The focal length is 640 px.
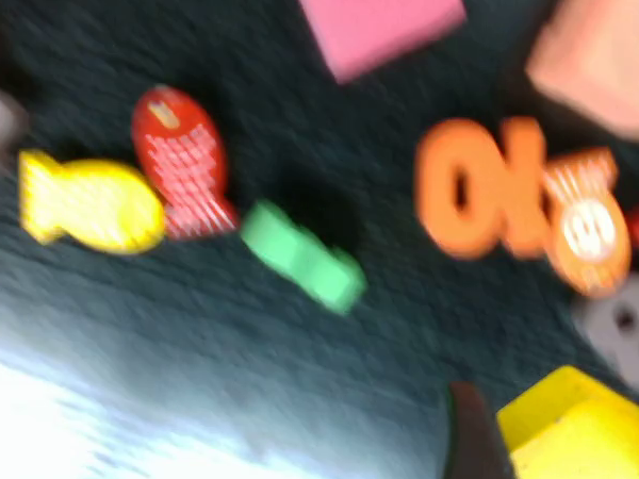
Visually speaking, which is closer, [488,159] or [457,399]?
[457,399]

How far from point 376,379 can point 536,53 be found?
5.07 inches

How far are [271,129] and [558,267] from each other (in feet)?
0.37

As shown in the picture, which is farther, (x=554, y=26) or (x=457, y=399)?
(x=554, y=26)

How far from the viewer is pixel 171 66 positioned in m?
0.21

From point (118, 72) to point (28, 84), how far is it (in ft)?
0.10

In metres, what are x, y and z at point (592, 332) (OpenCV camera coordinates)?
(0.097, 0.033, 0.230)

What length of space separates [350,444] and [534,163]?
4.90 inches

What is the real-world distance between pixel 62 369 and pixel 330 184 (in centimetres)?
11.9

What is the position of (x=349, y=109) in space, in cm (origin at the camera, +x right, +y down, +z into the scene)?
(1.0, -4.5, 22.2)

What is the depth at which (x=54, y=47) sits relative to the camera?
212 mm

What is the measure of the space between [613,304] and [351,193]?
0.330 ft

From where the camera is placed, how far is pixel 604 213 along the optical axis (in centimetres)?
22.2

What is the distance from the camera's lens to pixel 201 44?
21.4 centimetres

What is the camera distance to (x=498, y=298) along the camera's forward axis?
23.8 centimetres

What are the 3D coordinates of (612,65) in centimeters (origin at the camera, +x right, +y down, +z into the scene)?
(8.9, -5.3, 19.7)

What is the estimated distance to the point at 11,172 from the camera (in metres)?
0.22

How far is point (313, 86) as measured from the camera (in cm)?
22.0

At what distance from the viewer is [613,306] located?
0.23 meters

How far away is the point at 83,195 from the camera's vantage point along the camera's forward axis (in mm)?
212
